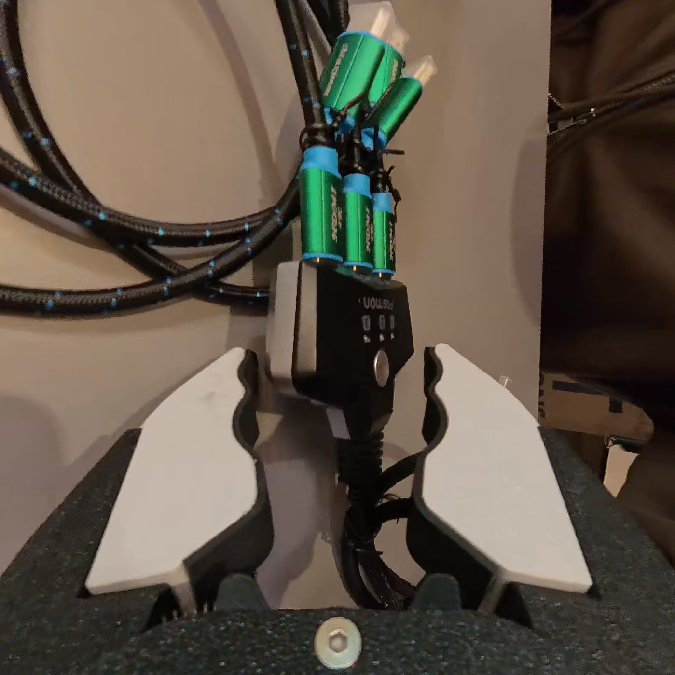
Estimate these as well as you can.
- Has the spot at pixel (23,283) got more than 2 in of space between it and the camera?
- Yes.
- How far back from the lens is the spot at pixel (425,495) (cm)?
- 7.1 cm.
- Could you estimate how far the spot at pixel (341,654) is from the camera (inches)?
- 1.9 in.
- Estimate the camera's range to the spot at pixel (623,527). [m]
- 0.064 m.
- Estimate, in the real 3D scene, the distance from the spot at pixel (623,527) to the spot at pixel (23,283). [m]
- 0.143 m.
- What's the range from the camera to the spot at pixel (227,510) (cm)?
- 6.8 cm.
